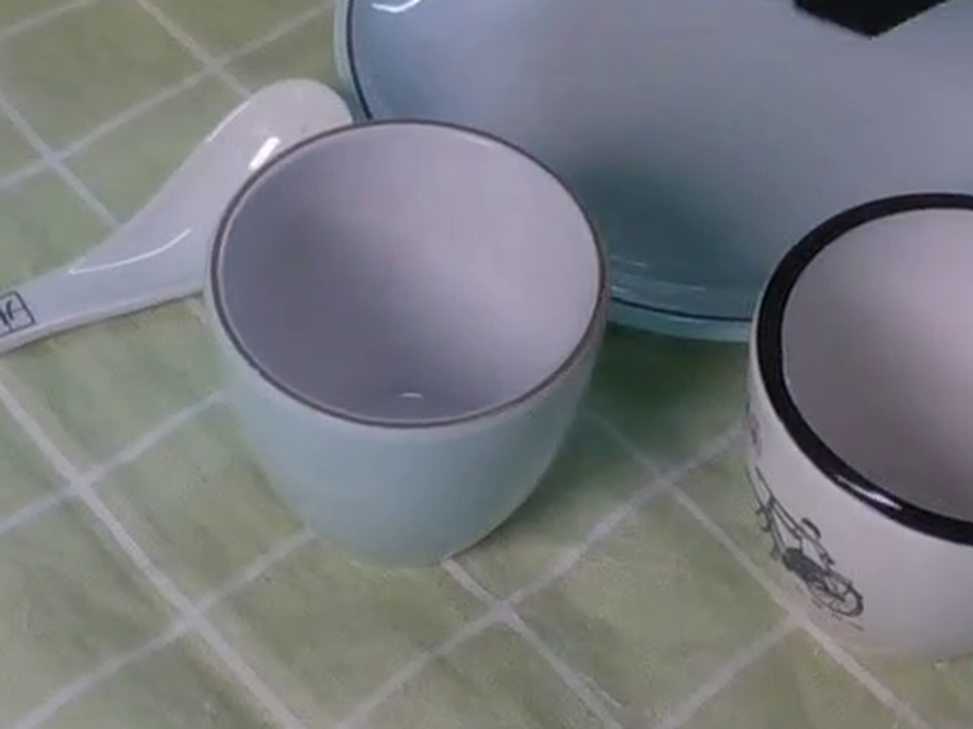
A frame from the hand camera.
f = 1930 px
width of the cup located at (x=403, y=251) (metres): 0.068
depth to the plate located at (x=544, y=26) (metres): 0.484
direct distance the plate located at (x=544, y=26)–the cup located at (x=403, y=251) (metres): 0.122
